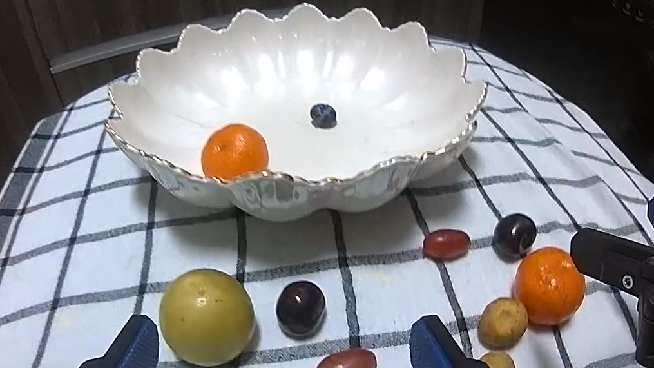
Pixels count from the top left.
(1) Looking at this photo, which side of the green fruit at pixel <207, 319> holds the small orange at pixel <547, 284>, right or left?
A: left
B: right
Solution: B
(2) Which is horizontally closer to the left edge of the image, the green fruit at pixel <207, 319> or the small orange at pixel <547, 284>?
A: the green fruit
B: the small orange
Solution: A
